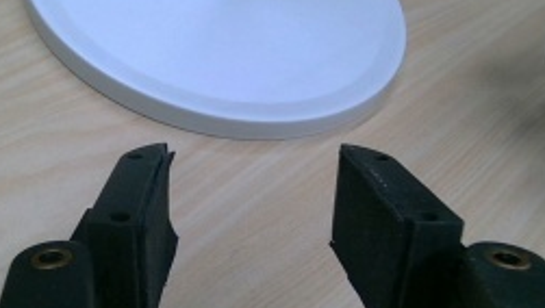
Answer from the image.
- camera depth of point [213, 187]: 7.6 inches
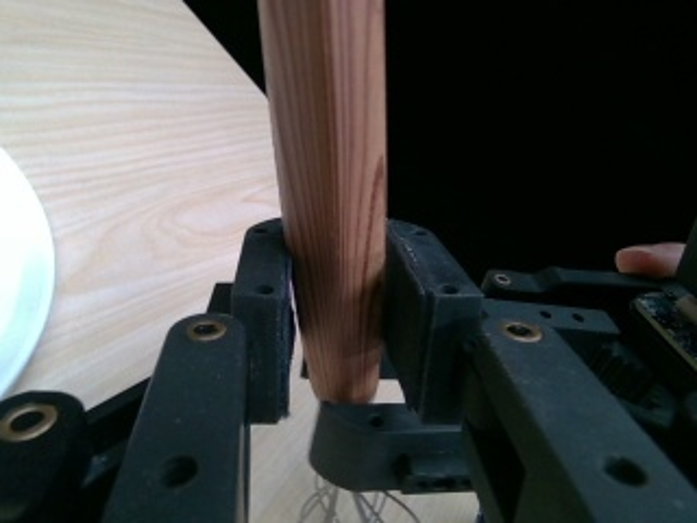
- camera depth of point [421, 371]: 3.3 inches
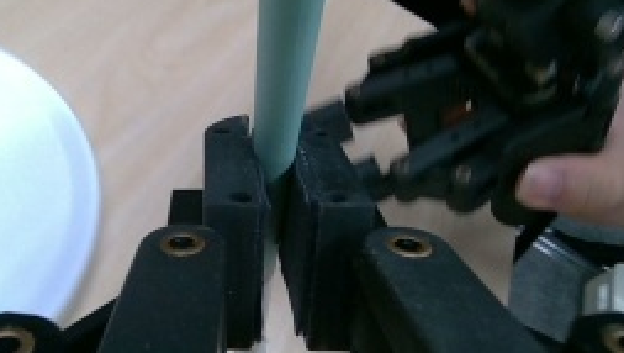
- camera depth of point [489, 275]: 13.3 inches
